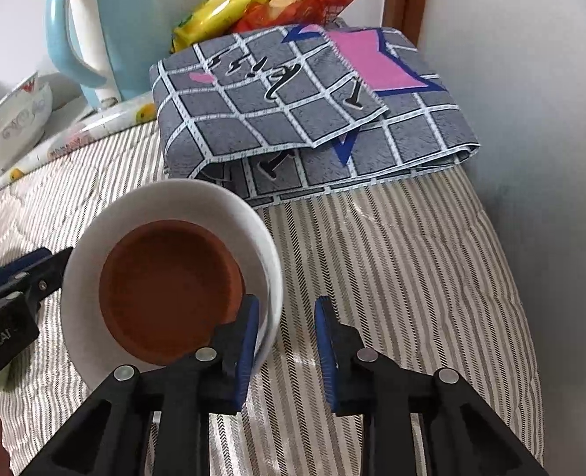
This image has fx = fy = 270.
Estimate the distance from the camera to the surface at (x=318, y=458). Relative to the camera, the surface at (x=318, y=458) sits at a depth of 11.9 cm.
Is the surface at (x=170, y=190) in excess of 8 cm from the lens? Yes
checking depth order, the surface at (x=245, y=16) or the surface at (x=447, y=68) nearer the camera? Comparing the surface at (x=245, y=16) and the surface at (x=447, y=68), the smaller distance from the camera belongs to the surface at (x=245, y=16).
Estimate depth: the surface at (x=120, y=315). Along the camera's viewing axis, the surface at (x=120, y=315) is 10.5 cm out.
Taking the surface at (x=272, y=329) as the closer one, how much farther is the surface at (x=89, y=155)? The camera's distance to the surface at (x=89, y=155) is greater than its distance to the surface at (x=272, y=329) by 13.7 cm.
